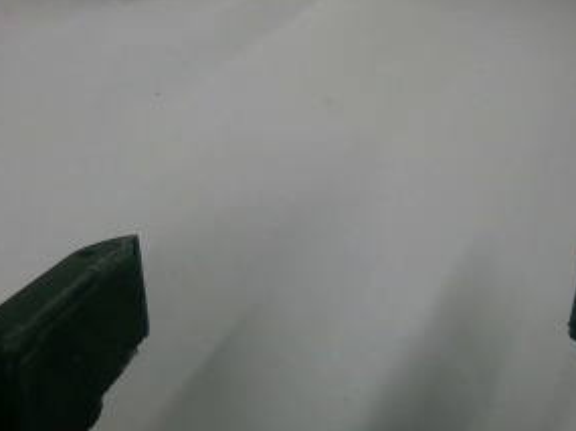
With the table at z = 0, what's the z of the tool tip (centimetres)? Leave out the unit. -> 2.4
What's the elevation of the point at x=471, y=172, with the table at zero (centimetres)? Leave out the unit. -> 0.0
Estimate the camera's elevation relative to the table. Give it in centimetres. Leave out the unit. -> 12.2
